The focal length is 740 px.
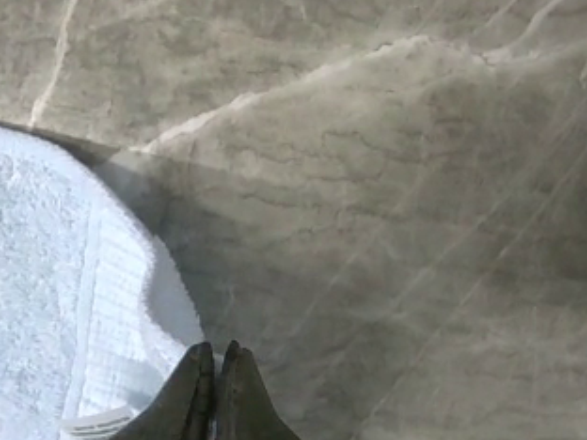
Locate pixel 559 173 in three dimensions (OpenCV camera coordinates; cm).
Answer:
(6.3, -1.1, 18.1)

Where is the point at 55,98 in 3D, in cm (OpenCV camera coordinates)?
(-6.0, -3.0, 18.5)

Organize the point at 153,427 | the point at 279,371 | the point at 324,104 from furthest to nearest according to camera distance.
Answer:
the point at 279,371 > the point at 324,104 > the point at 153,427

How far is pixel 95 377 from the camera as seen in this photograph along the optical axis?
211mm

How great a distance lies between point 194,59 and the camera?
0.586ft

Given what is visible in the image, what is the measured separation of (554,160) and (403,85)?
40 mm

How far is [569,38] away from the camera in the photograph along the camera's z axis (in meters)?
0.170

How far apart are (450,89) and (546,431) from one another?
0.100m

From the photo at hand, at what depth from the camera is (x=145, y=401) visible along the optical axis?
0.689 feet

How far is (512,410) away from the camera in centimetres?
20.5

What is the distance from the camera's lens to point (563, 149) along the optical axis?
0.179m

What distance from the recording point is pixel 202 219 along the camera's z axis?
0.193m

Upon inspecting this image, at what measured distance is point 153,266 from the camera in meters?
0.185

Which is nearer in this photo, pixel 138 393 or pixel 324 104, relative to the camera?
pixel 324 104

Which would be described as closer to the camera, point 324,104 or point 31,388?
point 324,104

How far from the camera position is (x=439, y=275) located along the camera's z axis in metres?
0.193

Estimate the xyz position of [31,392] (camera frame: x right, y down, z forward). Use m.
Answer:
(-0.080, 0.052, 0.217)

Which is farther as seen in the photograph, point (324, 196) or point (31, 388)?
point (31, 388)

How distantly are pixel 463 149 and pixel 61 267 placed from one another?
11.1cm

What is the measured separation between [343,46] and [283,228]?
0.157 ft

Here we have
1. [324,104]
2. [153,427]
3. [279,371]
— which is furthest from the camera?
[279,371]

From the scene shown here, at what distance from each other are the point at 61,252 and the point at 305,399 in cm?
8.0
